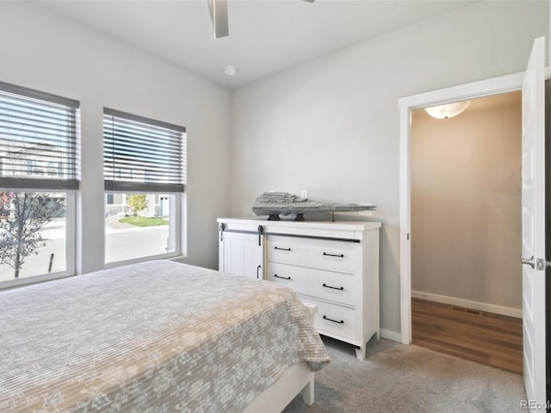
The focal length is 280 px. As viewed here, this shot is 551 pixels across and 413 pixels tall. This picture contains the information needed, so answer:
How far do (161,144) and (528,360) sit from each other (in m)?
3.26

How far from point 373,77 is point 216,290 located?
2.23 metres

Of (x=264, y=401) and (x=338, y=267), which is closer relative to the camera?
(x=264, y=401)

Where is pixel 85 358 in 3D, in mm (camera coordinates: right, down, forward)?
(-572, 458, 849)

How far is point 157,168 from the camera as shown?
2.86m

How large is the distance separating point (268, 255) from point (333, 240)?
0.65 metres

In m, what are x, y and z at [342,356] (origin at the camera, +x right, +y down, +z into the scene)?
(0.51, 1.14, 2.17)

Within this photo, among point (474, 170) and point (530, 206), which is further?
point (474, 170)

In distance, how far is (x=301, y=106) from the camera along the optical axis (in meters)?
2.96

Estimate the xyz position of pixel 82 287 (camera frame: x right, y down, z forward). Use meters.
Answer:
(-1.04, 0.44, 1.53)

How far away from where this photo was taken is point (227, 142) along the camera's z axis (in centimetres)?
355

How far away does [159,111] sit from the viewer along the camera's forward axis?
109 inches

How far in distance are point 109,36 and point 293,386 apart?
2.96 meters

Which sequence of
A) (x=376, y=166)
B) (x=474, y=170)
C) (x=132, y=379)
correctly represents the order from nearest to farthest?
1. (x=132, y=379)
2. (x=376, y=166)
3. (x=474, y=170)

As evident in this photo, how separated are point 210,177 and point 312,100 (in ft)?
4.70

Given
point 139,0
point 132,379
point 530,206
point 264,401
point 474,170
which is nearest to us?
point 132,379

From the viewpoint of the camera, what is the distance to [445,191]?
3.35 meters

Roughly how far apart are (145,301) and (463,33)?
9.07 ft

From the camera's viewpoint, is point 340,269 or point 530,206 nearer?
point 530,206

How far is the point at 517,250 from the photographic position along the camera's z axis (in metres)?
2.92

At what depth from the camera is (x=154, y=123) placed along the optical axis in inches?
109

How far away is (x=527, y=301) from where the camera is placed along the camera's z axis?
1.67 meters

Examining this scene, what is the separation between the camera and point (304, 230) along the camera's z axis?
2329 millimetres
